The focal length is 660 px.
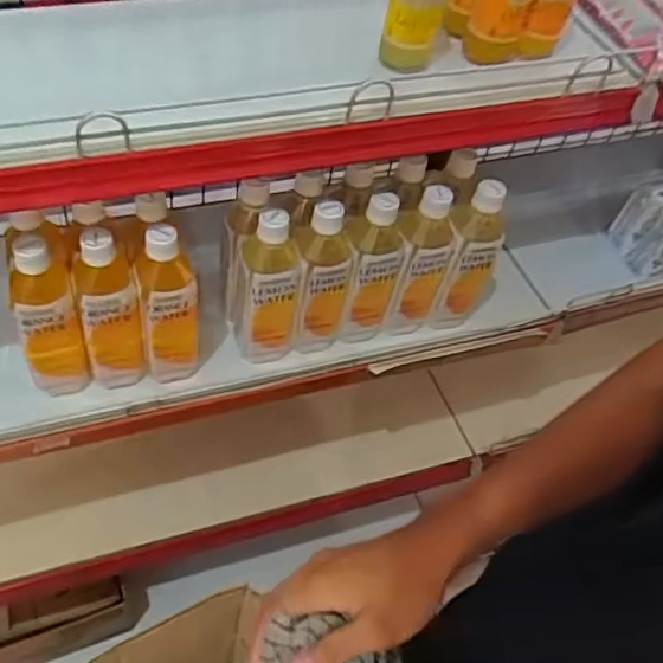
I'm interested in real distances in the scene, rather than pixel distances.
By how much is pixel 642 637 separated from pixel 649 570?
35 mm

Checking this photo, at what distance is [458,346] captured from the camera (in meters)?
0.840

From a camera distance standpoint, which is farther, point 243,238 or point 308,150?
point 243,238

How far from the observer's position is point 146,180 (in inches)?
22.08

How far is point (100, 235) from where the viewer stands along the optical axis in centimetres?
59.7

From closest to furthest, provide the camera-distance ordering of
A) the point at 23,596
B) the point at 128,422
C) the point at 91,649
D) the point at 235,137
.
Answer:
the point at 235,137, the point at 128,422, the point at 23,596, the point at 91,649

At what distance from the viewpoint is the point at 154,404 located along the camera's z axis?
70.5cm

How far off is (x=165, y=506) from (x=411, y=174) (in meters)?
0.618

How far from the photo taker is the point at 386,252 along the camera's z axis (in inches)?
28.55

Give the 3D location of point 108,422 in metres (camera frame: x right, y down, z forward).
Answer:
(-0.245, 0.099, 0.700)

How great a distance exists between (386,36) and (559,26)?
18.3cm

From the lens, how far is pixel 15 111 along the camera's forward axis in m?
0.705

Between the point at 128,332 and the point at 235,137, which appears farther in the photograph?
the point at 128,332

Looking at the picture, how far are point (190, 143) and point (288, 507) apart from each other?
0.656 meters

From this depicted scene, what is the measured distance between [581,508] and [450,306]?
0.411 meters

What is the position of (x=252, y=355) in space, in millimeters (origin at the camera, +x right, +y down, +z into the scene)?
(-96, 30, 790)

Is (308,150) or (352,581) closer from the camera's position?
(352,581)

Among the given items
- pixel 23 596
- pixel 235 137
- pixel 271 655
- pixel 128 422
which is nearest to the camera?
pixel 271 655

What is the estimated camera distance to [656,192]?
950 mm

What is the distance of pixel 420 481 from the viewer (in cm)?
115.0

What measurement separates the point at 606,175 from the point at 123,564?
0.976m

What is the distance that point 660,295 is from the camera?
38.45 inches

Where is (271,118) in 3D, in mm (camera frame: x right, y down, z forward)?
(-53, -183, 576)
